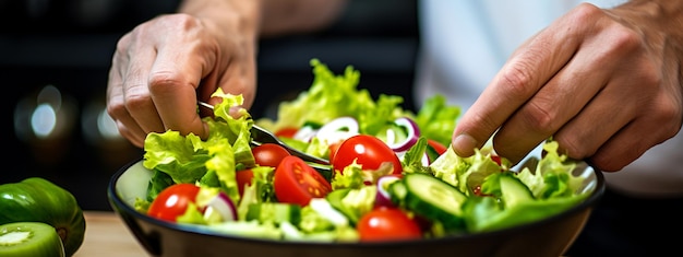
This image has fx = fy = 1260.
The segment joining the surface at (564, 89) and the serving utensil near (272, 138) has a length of 19.6 cm.
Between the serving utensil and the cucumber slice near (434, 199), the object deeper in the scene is the serving utensil.
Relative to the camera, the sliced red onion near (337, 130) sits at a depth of 87.5 cm.
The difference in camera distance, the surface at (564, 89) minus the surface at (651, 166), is -28.2 cm.
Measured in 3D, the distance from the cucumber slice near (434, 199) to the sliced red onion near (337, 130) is 23.6 cm.
